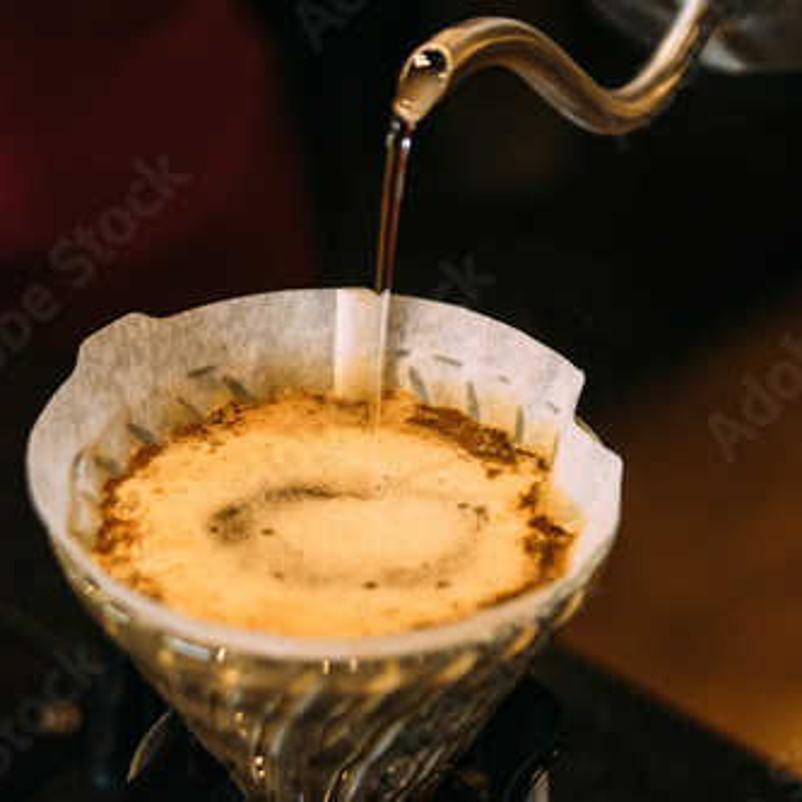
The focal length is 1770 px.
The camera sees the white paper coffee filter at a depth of 15 inches.
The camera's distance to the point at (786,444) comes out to 20 inches.
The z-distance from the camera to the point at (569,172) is 19 inches.
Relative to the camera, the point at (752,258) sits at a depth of 19 inches.
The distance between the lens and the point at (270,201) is 22 inches.
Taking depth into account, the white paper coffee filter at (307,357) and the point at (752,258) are 6 inches apart.
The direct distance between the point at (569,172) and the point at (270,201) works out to 4 inches.
